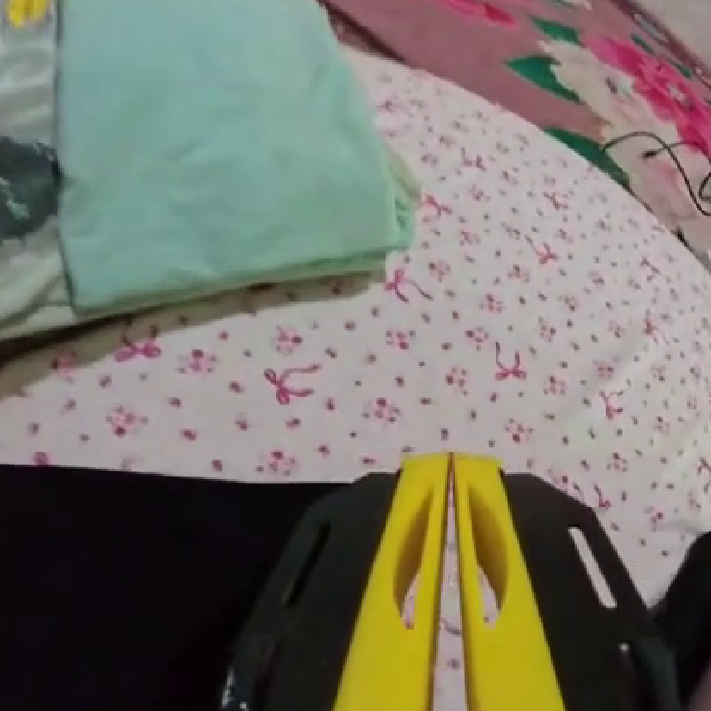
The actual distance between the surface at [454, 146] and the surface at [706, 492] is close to 36.4 cm.
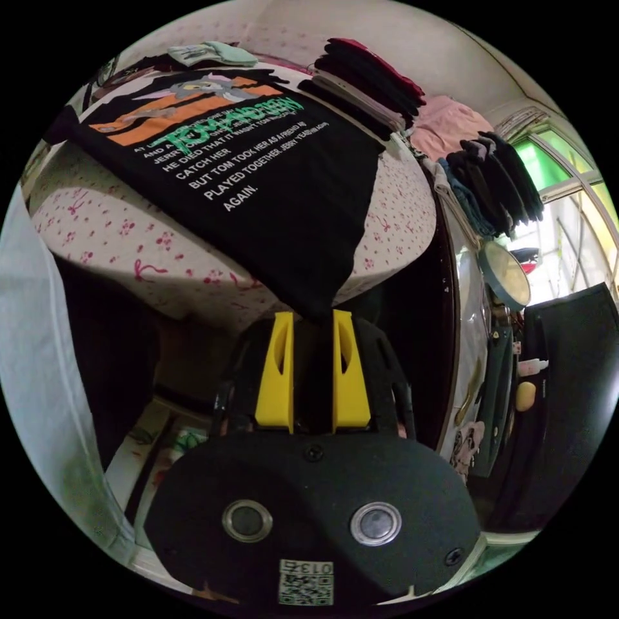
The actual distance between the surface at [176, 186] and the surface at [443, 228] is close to 62.4 cm.
